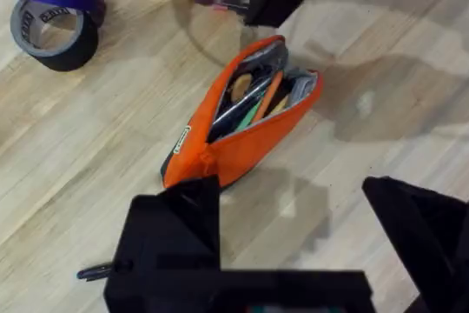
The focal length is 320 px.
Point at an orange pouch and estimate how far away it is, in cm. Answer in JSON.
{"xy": [225, 157], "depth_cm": 34.7}
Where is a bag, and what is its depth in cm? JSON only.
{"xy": [231, 116], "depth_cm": 39.4}
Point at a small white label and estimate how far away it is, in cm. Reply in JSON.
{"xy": [188, 127], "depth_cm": 37.0}
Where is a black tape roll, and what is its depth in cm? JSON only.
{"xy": [64, 57], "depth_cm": 40.6}
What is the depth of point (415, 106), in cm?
43.0
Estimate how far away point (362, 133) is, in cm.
42.6
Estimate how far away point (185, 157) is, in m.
0.34
